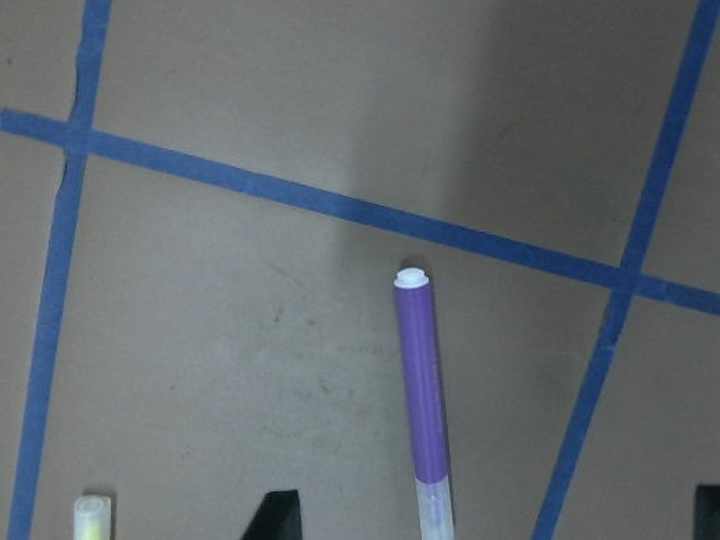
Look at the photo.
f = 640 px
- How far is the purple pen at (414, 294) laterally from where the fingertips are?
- 1.0in left
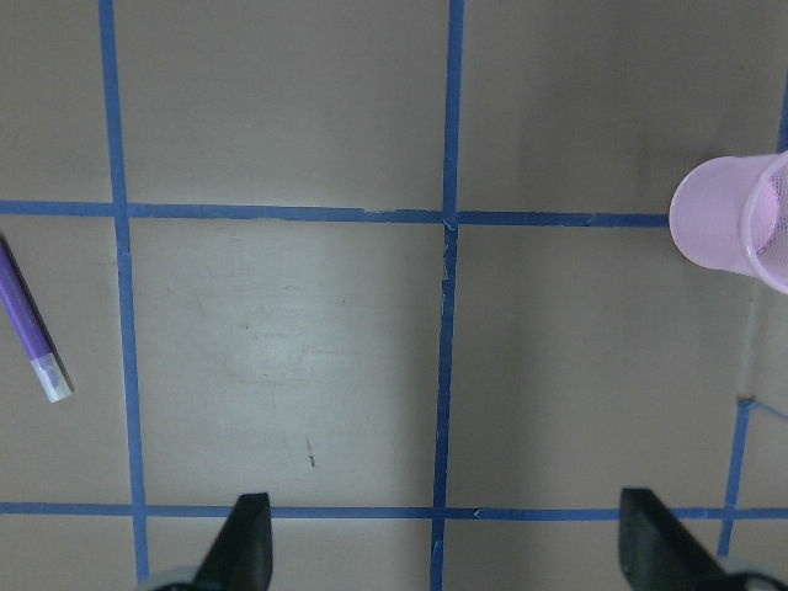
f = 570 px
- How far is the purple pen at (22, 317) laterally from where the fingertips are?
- 11.4in left
